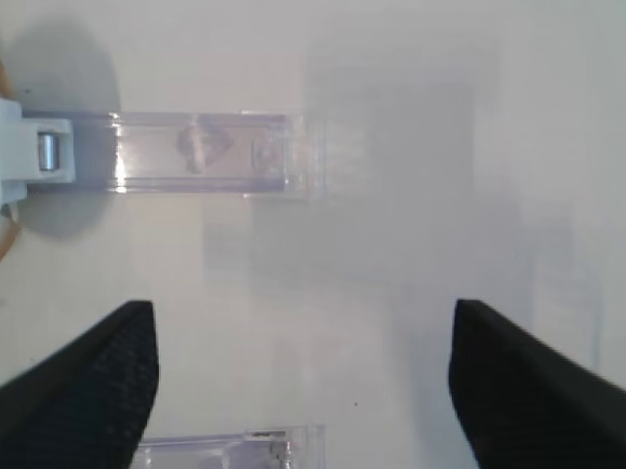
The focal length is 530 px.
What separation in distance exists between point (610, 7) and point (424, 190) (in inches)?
4.44

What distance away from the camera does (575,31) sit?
23.3cm

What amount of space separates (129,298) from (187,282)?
1.05 inches

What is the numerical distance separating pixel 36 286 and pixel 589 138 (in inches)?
10.01

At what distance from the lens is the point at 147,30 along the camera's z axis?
0.217m

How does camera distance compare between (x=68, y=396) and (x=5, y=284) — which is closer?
(x=68, y=396)

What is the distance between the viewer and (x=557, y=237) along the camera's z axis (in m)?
0.247

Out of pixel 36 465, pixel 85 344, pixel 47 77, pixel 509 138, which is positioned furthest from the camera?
pixel 509 138

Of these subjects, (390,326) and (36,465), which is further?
(390,326)

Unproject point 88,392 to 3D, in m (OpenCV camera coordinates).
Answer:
(-0.037, 0.026, 0.087)

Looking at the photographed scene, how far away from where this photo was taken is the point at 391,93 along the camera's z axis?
230mm

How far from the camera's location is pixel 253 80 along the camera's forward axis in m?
0.224

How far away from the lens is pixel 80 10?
0.214 m

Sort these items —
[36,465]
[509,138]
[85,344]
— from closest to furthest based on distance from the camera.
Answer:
[36,465]
[85,344]
[509,138]

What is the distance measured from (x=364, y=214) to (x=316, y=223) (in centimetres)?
2.2

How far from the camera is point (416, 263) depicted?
243 millimetres

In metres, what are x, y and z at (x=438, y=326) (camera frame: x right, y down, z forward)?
(0.059, 0.043, 0.249)

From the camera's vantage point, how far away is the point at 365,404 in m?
0.253

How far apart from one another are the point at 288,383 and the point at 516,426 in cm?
16.7

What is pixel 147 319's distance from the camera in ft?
0.374

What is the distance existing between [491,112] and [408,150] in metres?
0.040

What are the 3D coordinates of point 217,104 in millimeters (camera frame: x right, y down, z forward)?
(-41, -56, 224)
